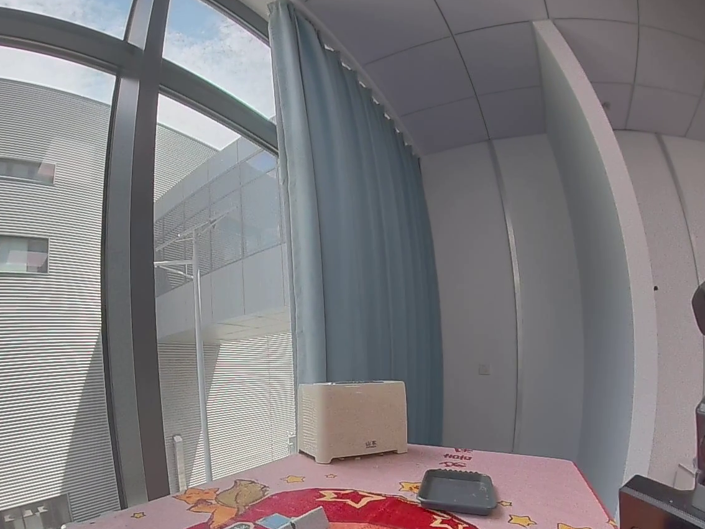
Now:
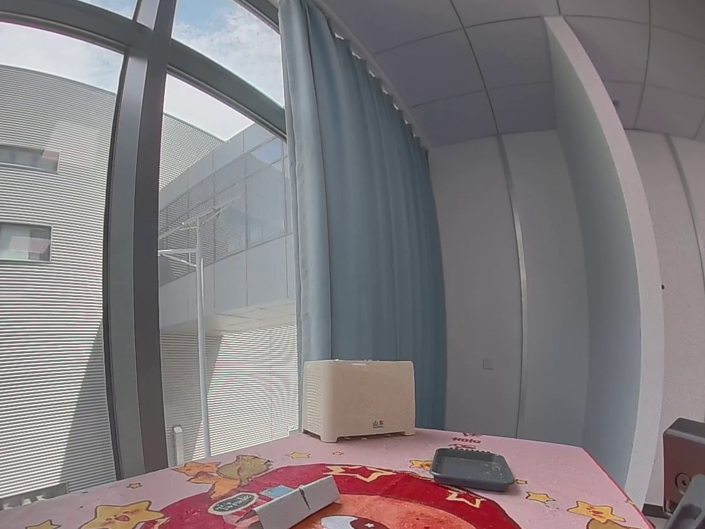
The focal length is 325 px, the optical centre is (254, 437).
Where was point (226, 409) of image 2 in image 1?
[224, 427]
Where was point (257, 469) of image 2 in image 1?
[254, 495]
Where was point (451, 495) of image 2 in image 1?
[436, 520]
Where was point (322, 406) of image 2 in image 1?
[316, 427]
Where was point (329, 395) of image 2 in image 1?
[322, 417]
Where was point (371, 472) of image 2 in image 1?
[361, 497]
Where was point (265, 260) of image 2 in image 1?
[260, 278]
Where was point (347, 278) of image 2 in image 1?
[340, 295]
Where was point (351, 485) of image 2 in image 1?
[341, 512]
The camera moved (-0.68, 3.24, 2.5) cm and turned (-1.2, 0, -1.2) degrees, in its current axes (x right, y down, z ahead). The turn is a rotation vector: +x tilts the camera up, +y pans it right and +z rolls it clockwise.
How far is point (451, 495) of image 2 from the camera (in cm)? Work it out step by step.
Same point in image 1: (436, 520)
Lens distortion: too large to triangulate
Depth ~ 33.2 cm
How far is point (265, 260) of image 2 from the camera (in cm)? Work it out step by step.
Same point in image 1: (260, 278)
Lens distortion: too large to triangulate
Depth ~ 112.1 cm
